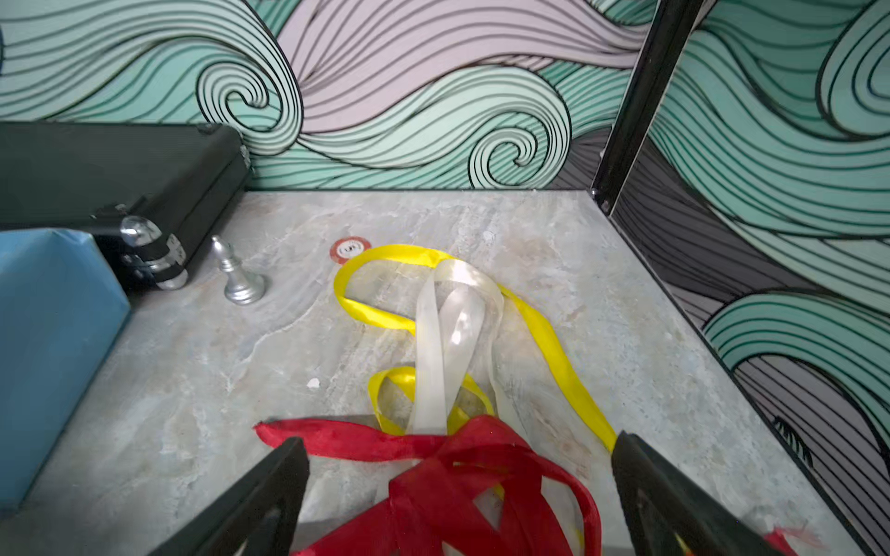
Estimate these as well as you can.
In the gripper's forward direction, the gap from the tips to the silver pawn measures 0.164 metres.
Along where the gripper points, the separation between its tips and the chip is 0.244 metres.
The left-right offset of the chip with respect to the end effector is 0.110 metres to the left.
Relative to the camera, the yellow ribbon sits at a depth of 0.258 metres.
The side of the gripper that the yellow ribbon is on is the right.
